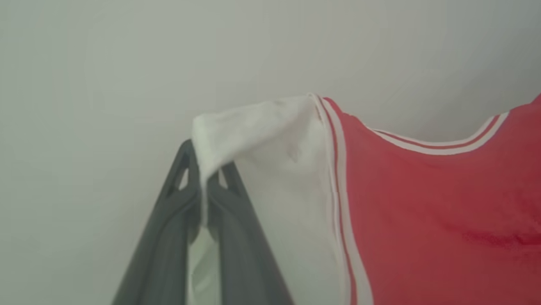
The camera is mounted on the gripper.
measured depth of the plain pale wall near (62, 34): 22 cm.
larger camera distance the point at (128, 42) or the point at (487, 54): The point at (487, 54).
depth reading for the point at (31, 75): 22 cm.
